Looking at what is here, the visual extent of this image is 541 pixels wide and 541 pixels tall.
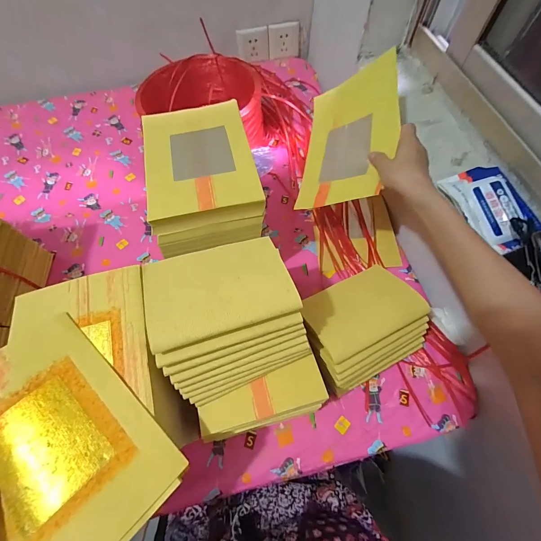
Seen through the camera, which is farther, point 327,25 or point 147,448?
point 327,25

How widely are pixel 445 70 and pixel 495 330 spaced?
48.7 centimetres

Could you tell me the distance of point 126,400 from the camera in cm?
30.6

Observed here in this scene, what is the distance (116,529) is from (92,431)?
0.087 meters

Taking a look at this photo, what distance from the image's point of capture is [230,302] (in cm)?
31.7

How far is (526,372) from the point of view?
0.262 m

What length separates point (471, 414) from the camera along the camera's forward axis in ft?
1.452

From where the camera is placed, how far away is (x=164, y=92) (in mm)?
622

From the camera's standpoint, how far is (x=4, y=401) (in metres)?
0.289

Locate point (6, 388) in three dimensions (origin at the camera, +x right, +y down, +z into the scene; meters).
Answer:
(-0.272, 0.122, 0.295)

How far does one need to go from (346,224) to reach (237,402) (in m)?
0.402

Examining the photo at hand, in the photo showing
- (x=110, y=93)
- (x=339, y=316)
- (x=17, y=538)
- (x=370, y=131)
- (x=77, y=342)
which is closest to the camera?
(x=17, y=538)

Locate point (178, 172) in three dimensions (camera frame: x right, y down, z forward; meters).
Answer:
(-0.136, -0.145, 0.421)

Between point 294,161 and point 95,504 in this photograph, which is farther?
point 294,161

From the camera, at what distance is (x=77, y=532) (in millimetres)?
250

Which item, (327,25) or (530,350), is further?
(327,25)

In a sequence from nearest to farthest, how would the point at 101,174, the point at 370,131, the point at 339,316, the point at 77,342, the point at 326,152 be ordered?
the point at 77,342, the point at 339,316, the point at 370,131, the point at 326,152, the point at 101,174

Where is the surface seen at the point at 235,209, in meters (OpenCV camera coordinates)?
(-0.050, -0.086, 0.400)

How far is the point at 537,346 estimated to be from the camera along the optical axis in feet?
0.844

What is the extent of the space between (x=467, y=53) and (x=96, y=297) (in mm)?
686

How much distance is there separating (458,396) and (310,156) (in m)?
0.474

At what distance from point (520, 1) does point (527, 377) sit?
0.525 metres

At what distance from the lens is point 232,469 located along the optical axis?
41.7 cm
